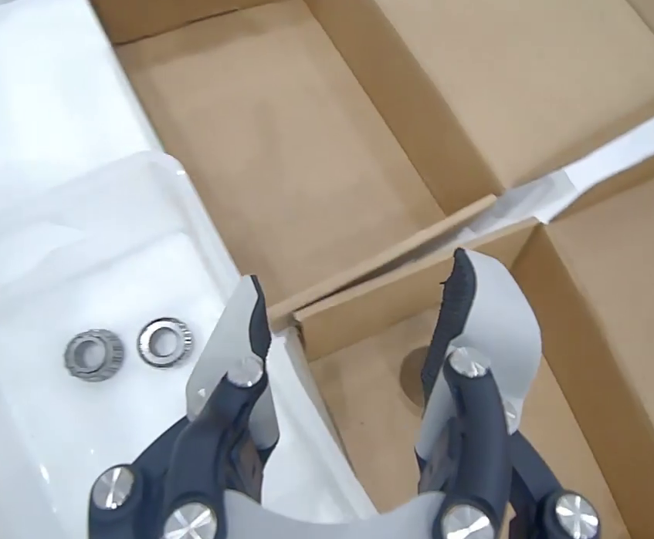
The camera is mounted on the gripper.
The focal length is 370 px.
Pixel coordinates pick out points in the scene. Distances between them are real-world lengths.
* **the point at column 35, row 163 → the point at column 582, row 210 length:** 44 cm
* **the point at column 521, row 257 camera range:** 30 cm
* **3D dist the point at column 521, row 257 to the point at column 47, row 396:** 38 cm
